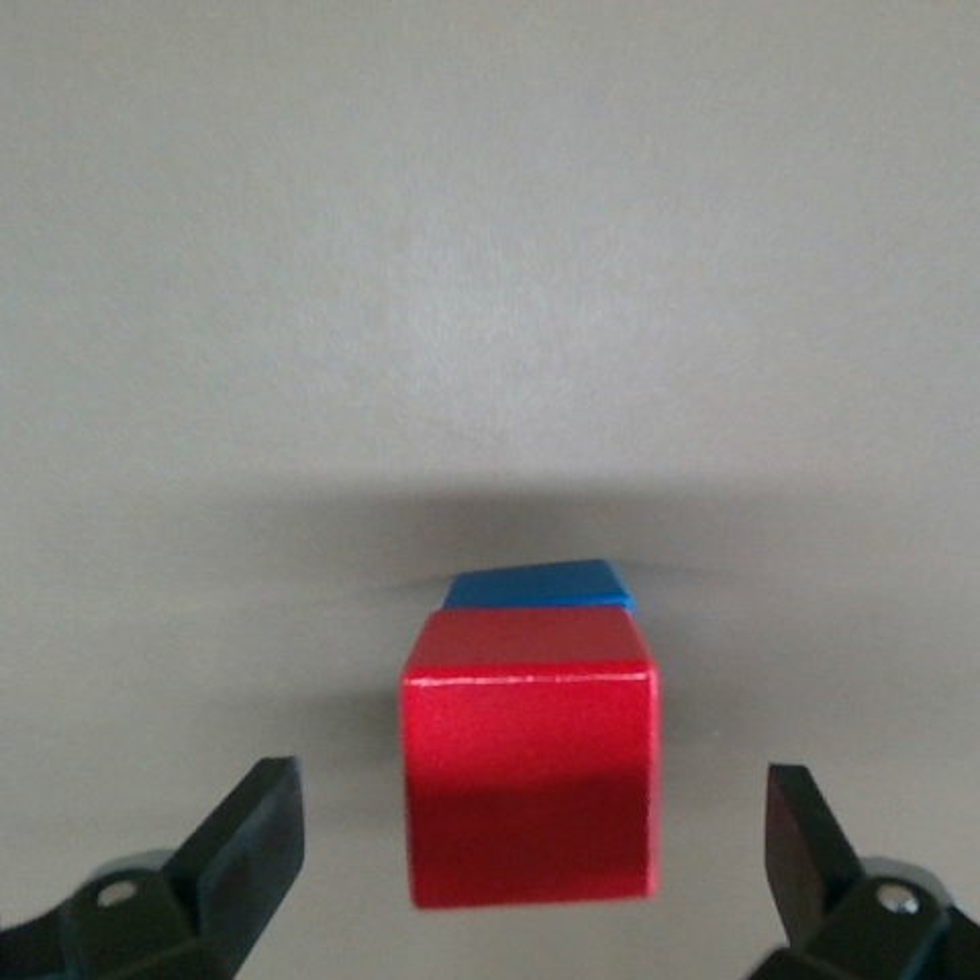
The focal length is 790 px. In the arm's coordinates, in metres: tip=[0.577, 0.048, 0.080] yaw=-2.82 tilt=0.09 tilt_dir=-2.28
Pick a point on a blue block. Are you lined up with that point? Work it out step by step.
Blue block: at (537, 589)
Spot straight below the gripper: (541, 781)
Gap right in the picture: about 0.001 m
Gap up in the picture: about 0.030 m
Picture right, in the arm's axes = (cos(yaw), sin(yaw)) = (cos(-2.82), sin(-2.82)) = (-0.949, -0.316)
Picture up, in the arm's axes = (-sin(yaw), cos(yaw)) = (0.316, -0.949)
Move = gap right * picture right + gap up * picture up = 0.001 * (-0.949, -0.316) + 0.030 * (0.316, -0.949) = (0.009, -0.029) m
Target = tip + move = (0.577, 0.048) + (0.009, -0.029) = (0.586, 0.019) m
Distance to move = sqrt(0.009^2 + (-0.029)^2) = 0.030 m
Lined up (within 0.02 m)? 0.030 >= 0.02, so no
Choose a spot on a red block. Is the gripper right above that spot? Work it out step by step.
Red block: at (529, 776)
Spot straight below the gripper: (541, 781)
Gap right in the picture: about -0.002 m
Gap up in the picture: about 0.007 m
Picture right, in the arm's axes = (cos(yaw), sin(yaw)) = (cos(-2.82), sin(-2.82)) = (-0.949, -0.316)
Picture up, in the arm's axes = (-sin(yaw), cos(yaw)) = (0.316, -0.949)
Move = gap right * picture right + gap up * picture up = -0.002 * (-0.949, -0.316) + 0.007 * (0.316, -0.949) = (0.004, -0.006) m
Target = tip + move = (0.577, 0.048) + (0.004, -0.006) = (0.581, 0.042) m
Distance to move = sqrt(0.004^2 + (-0.006)^2) = 0.007 m
Lined up (within 0.02 m)? 0.007 < 0.02, so yes
